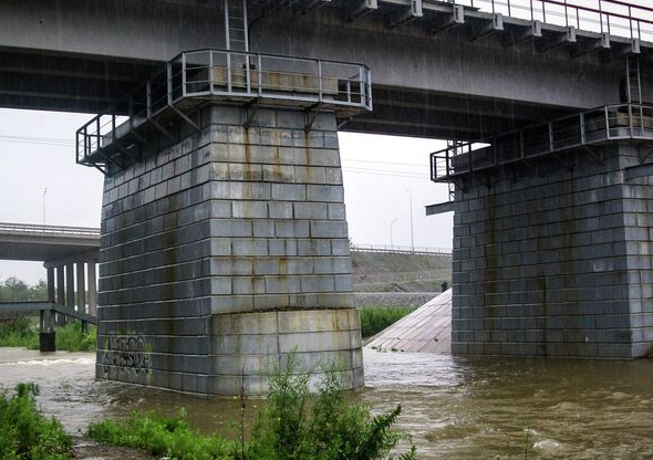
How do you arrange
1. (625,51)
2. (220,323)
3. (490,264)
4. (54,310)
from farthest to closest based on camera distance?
(54,310)
(490,264)
(625,51)
(220,323)

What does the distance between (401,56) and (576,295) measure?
12.8 meters

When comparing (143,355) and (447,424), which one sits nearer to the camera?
(447,424)

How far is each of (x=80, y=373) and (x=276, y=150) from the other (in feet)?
50.2

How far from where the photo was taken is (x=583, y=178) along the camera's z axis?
3439cm

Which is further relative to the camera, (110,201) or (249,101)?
(110,201)

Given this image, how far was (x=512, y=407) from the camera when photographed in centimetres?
1994

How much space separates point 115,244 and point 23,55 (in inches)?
303

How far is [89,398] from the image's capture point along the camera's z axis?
946 inches

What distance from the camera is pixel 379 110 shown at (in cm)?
3345

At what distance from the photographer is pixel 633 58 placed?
3396cm

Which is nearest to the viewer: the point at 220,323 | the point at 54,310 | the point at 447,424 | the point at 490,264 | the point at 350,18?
the point at 447,424

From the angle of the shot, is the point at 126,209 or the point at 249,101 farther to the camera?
the point at 126,209

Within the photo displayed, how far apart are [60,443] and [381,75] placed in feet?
65.1

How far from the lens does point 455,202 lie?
40.8 meters

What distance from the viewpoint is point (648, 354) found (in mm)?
32398

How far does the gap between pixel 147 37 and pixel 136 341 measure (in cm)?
972

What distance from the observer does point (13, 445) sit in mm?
10313

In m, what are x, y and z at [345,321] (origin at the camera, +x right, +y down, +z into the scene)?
(0.54, 2.55, 23.56)

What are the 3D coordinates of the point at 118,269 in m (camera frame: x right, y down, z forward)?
(-7.26, 1.37, 29.34)

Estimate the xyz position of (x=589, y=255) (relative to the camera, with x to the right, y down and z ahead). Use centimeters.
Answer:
(1056, 105, 3402)

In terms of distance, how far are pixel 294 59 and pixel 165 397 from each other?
33.8ft

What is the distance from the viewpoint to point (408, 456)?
373 inches
